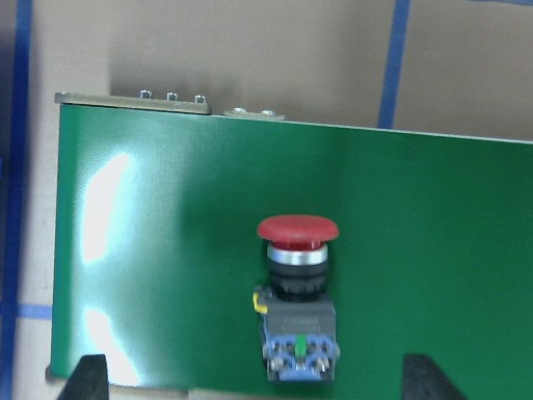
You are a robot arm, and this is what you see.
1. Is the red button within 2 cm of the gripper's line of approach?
no
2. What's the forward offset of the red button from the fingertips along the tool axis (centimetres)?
8.5
